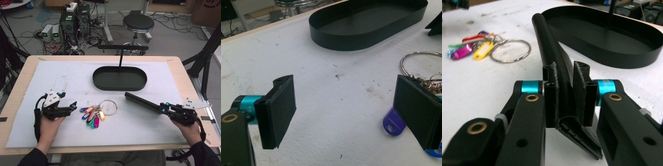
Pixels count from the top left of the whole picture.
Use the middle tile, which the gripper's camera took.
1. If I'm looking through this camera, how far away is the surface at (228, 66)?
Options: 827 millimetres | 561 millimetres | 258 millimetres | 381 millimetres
258 millimetres
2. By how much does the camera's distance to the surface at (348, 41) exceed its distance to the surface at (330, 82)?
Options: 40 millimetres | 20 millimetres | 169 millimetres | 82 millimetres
40 millimetres
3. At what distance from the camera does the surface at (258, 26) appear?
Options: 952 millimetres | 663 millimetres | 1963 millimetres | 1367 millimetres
1963 millimetres
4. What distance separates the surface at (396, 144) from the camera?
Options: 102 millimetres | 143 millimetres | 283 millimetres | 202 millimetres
143 millimetres
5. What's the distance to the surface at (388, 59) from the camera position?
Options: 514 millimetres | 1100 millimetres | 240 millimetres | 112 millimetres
240 millimetres
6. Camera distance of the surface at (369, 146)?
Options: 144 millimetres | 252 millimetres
144 millimetres
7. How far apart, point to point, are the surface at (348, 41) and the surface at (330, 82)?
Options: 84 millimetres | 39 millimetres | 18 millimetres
84 millimetres
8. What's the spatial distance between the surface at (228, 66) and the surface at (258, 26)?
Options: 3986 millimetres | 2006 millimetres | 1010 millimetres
2006 millimetres
